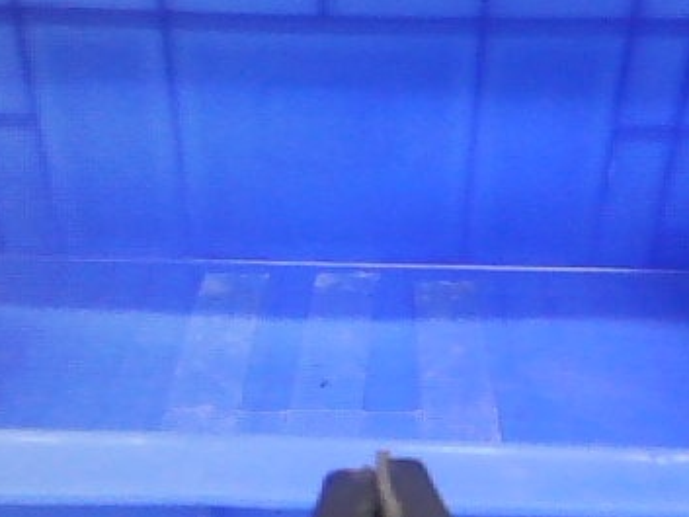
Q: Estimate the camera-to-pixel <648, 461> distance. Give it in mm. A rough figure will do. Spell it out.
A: one hundred forty-three millimetres
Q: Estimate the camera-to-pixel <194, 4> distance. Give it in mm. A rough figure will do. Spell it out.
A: four hundred fourteen millimetres
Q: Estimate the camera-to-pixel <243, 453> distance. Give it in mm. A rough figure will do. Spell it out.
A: one hundred forty-six millimetres
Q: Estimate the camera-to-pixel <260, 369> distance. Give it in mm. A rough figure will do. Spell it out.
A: four hundred fourteen millimetres
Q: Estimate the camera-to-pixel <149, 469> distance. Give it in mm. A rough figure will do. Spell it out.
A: one hundred forty-two millimetres
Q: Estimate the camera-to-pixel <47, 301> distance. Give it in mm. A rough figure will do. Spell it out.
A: four hundred fifty-five millimetres
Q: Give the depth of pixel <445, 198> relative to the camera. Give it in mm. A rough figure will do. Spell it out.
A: four hundred fifty-eight millimetres
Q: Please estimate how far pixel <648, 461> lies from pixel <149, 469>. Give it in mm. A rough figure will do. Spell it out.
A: seventy-four millimetres
